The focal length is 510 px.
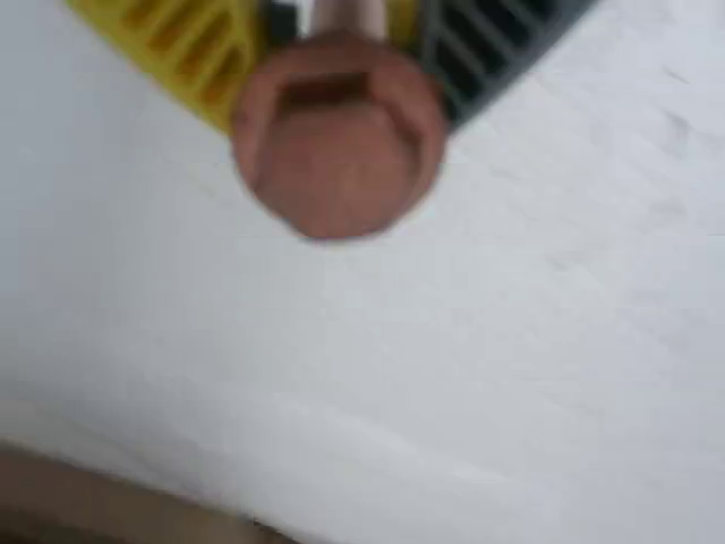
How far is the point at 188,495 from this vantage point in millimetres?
313

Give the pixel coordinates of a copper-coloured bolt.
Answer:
(337, 149)
